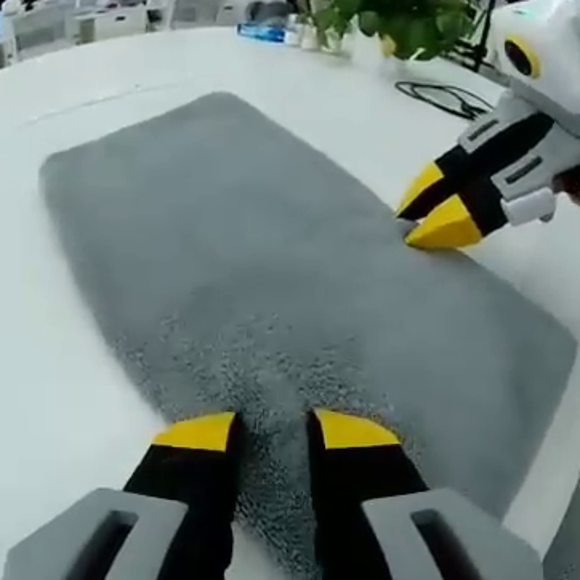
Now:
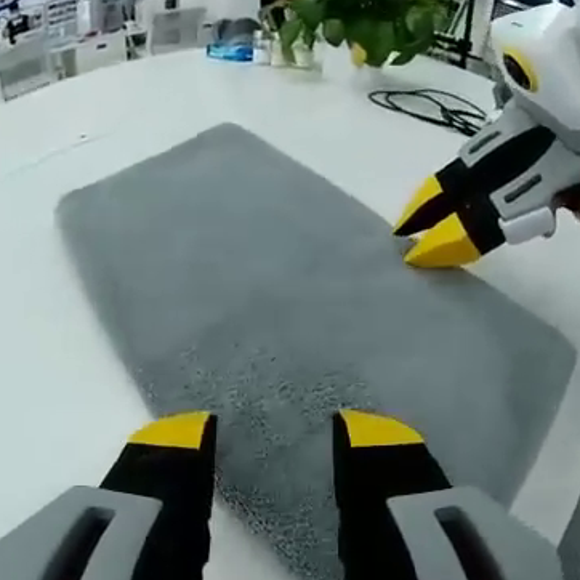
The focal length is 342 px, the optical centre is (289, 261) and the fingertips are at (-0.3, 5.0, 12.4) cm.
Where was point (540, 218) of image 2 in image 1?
[541, 199]
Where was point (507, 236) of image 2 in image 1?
[508, 216]
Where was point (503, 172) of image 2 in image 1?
[504, 156]
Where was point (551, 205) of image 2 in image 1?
[551, 187]
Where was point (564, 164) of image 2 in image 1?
[564, 146]
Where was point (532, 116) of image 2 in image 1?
[532, 103]
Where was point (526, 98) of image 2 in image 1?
[526, 85]
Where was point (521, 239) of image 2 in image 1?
[522, 221]
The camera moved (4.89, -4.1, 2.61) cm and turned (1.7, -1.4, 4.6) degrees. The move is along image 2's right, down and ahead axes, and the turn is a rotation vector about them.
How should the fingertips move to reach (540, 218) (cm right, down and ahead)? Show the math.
In image 1: (541, 199)
Lens distortion: too large to triangulate
Depth by eye ≈ 14.6 cm
Right of the camera ≈ 13.6 cm
Down from the camera ≈ -2.3 cm
Offset = (right, down, depth) − fingertips = (13.6, -2.3, 14.6) − (-0.3, 5.0, 12.4) = (13.9, -7.3, 2.2) cm
If I closed now, would that point be between the fingertips? no
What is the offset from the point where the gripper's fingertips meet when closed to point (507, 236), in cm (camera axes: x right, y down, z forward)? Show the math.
In image 1: (508, 216)
Lens distortion: too large to triangulate
Depth by eye ≈ 16.3 cm
Right of the camera ≈ 12.3 cm
Down from the camera ≈ -1.4 cm
Offset = (right, down, depth) − fingertips = (12.3, -1.4, 16.3) − (-0.3, 5.0, 12.4) = (12.6, -6.4, 3.9) cm
If I closed now, would that point be between the fingertips? no
